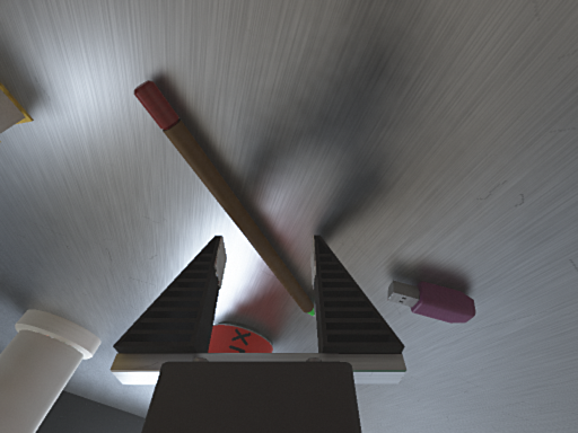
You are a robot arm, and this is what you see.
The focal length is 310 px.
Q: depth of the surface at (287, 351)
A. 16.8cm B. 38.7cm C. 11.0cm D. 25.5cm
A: D
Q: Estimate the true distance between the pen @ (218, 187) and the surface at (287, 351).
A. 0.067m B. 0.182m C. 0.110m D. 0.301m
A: B
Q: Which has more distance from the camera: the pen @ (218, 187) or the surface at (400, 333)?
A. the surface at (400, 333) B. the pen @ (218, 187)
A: A
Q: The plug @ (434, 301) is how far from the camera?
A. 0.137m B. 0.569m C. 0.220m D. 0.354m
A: A
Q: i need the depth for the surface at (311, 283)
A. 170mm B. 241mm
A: A
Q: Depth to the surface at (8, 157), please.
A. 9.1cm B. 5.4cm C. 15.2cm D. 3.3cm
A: C
